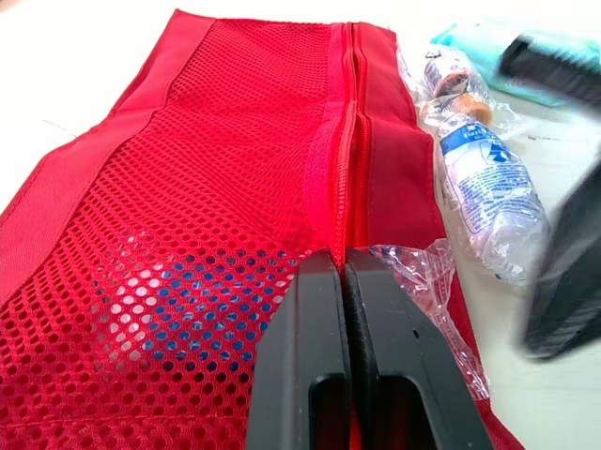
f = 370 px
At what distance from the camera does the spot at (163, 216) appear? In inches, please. 5 inches, roughly.
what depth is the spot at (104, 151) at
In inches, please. About 7 inches from the camera.
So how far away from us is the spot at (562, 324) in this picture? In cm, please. Maybe 9 centimetres.
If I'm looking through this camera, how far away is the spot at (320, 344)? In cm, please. Somewhere near 6 centimetres.
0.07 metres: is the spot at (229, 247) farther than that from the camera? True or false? true
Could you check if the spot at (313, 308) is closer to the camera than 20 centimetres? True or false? true
